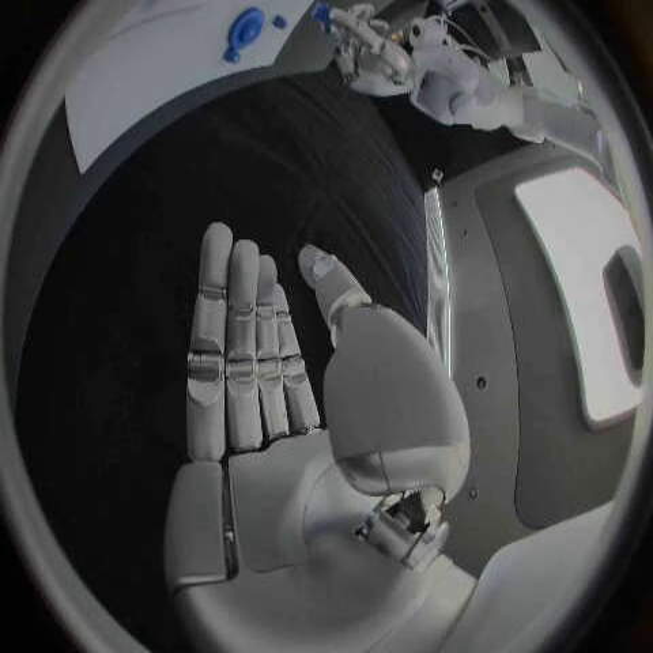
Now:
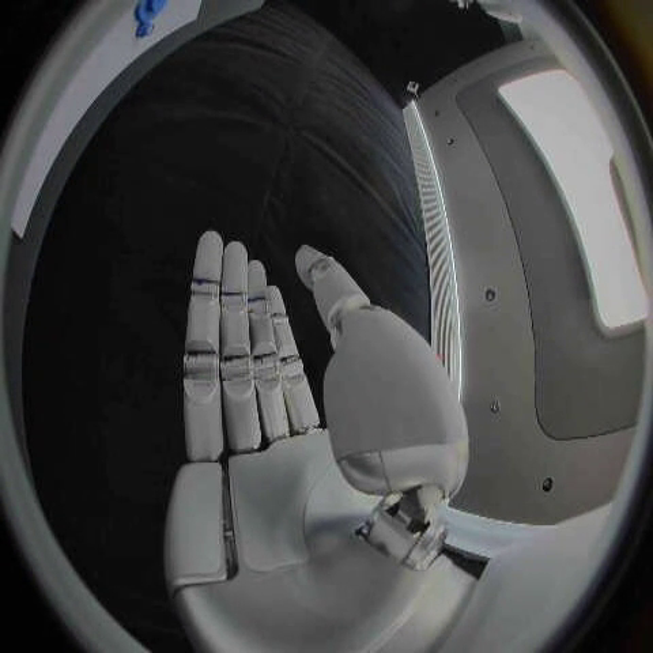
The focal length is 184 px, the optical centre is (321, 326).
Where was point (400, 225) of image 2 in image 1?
[405, 302]
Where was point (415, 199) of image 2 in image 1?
[423, 281]
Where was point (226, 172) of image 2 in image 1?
[261, 208]
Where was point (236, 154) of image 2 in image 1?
[272, 195]
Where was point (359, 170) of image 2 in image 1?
[377, 244]
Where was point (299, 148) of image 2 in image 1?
[328, 209]
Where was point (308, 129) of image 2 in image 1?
[338, 194]
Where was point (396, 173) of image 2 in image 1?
[409, 253]
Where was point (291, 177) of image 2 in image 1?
[316, 233]
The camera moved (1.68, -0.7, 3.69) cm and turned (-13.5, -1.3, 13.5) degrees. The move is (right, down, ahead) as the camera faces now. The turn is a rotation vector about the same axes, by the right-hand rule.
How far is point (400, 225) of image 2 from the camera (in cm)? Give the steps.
Same point in image 1: (405, 302)
Lens distortion: too large to triangulate
Depth ≈ 100.7 cm
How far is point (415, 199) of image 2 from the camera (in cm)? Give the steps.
Same point in image 1: (423, 281)
Lens distortion: too large to triangulate
Depth ≈ 119.0 cm
